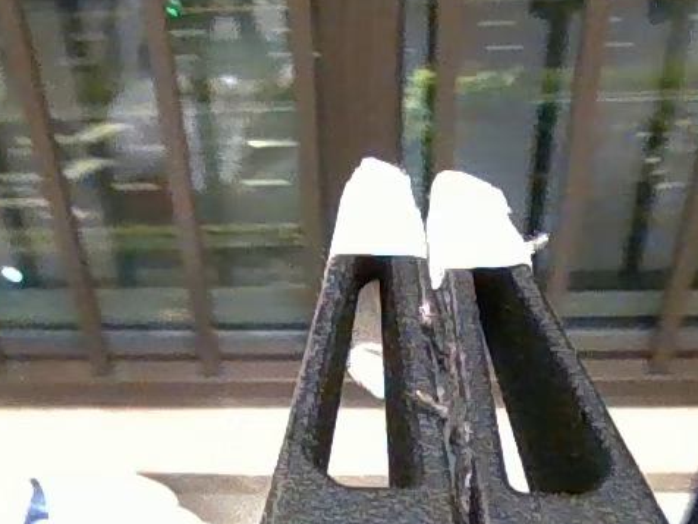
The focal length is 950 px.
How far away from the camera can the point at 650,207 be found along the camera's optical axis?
91.5 cm

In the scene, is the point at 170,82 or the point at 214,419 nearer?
the point at 170,82

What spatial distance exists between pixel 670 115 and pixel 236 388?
536 millimetres

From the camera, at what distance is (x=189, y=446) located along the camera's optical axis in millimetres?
1057

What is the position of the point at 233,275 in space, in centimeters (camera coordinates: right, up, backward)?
(-12.1, -1.3, -101.7)

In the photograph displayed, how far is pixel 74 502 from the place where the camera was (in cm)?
82.4

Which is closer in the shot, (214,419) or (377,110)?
(377,110)

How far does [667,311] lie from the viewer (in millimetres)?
989

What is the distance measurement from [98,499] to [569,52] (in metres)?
0.56

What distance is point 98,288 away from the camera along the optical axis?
1031 mm

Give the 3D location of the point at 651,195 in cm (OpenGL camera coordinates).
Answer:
(28.7, 6.3, -90.6)

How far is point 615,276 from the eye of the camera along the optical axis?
0.98 m

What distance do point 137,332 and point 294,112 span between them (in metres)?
0.35

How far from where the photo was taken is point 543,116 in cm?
84.4

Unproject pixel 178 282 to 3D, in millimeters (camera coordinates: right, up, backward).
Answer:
(-181, -21, -1024)

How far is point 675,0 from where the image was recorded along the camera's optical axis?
0.77 meters

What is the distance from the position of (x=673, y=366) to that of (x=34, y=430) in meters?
0.71

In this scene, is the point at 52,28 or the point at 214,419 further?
the point at 214,419

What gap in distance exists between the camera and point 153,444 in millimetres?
1059

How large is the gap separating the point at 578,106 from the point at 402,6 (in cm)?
18.4

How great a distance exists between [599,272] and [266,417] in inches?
15.66
